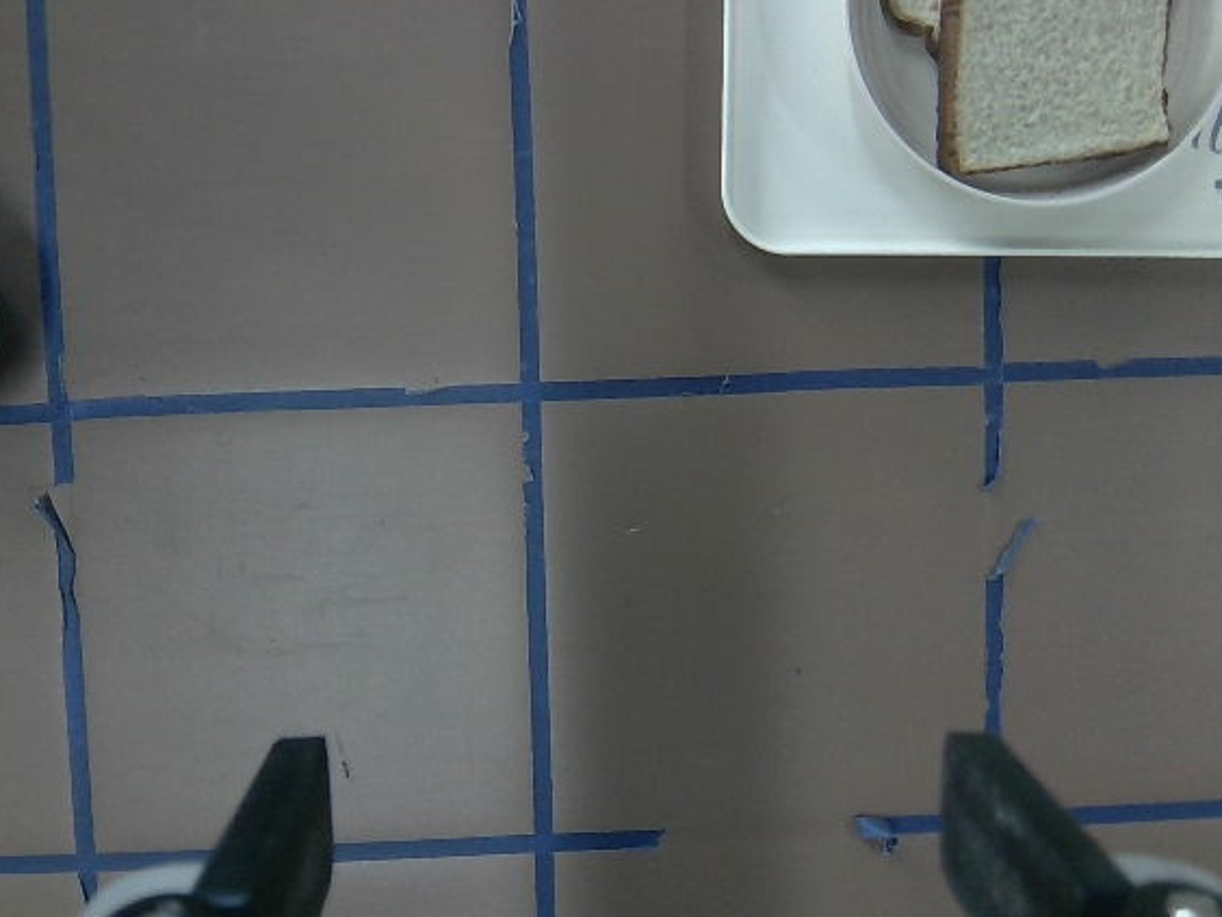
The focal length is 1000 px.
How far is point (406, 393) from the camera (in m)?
0.520
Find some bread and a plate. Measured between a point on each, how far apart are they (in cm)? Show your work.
Bread: at (1056, 27), depth ≈ 47.7 cm
Plate: at (887, 96), depth ≈ 51.2 cm
Difference across the image ≈ 7.3 cm
Depth difference = 51.2 - 47.7 = 3.5 cm
Straight-line distance = sqrt(difference across the image^2 + depth difference^2) = sqrt(7.3^2 + 3.5^2) = 8.1 cm
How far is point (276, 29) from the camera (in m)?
0.508
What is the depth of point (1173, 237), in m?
0.521
